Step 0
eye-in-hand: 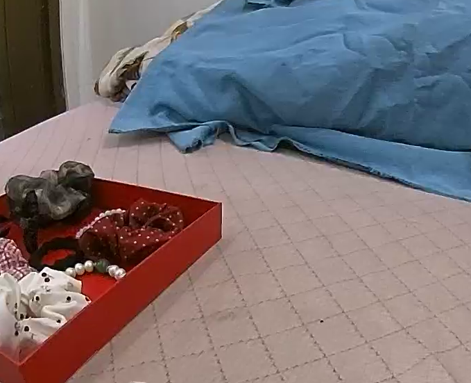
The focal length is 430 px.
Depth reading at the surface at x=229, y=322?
28.2 cm
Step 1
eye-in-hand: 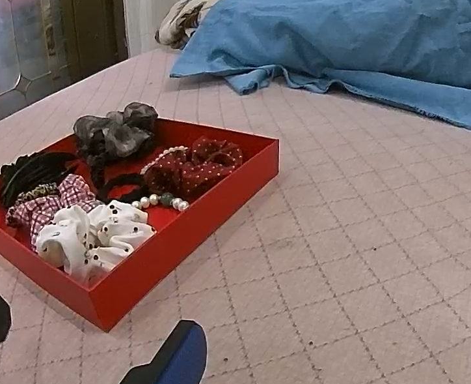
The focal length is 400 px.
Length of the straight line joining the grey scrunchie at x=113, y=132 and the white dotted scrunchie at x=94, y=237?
15.5 cm
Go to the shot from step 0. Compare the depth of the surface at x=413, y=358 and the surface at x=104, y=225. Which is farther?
the surface at x=104, y=225
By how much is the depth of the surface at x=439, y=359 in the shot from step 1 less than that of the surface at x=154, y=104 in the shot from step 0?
55.3 cm
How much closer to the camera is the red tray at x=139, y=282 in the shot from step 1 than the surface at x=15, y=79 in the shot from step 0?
88.5 cm
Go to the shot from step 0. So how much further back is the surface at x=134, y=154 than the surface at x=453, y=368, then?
40.1 cm
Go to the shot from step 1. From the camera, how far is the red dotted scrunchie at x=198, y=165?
35.4 cm
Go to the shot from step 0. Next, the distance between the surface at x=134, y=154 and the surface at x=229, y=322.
40.5 cm
